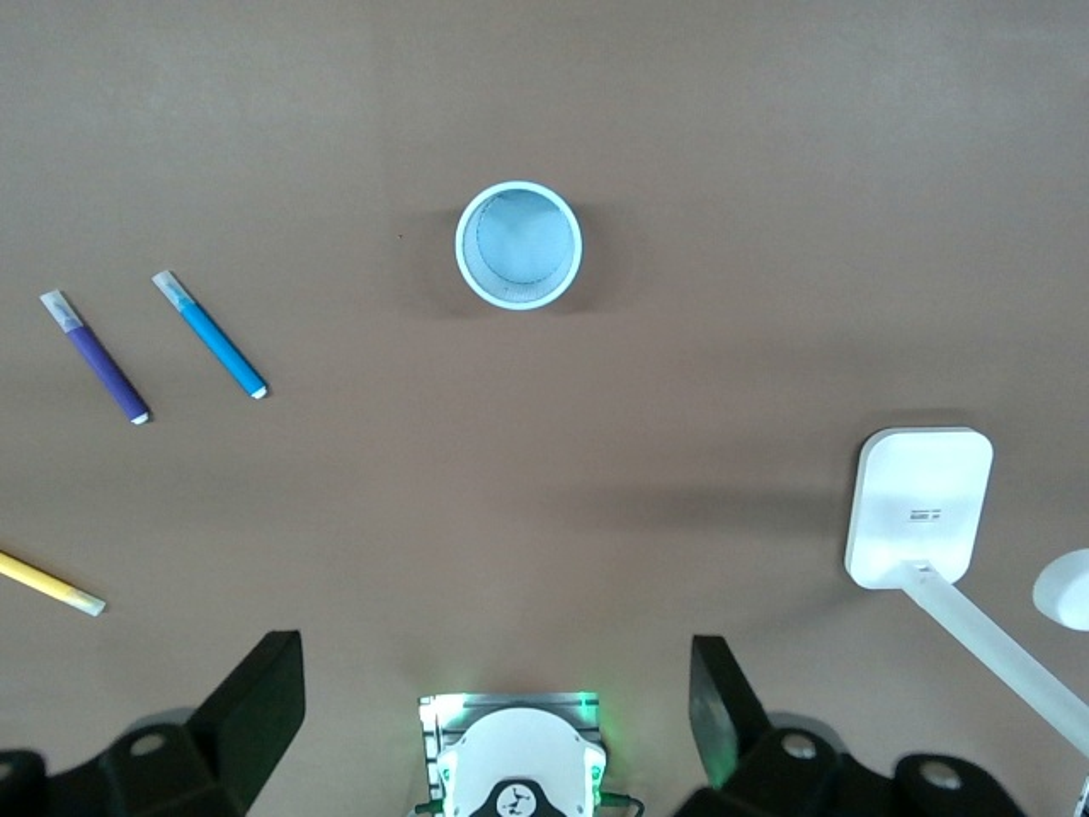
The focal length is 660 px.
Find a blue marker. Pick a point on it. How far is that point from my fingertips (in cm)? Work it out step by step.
Where the fingertips would meet: pixel (505, 651), depth ≈ 16.4 cm
Blue marker: pixel (176, 293), depth ≈ 57.0 cm
Ahead = object depth - fingertip depth = 57.0 - 16.4 = 40.6 cm
Right of the fingertips ≈ -31.4 cm
Down from the fingertips ≈ -16.2 cm
Distance = sqrt(ahead^2 + right^2 + down^2) = sqrt(40.6^2 + (-31.4)^2 + (-16.2)^2) = 53.8 cm
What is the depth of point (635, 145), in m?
0.536
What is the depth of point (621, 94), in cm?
52.3
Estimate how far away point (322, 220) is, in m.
0.555
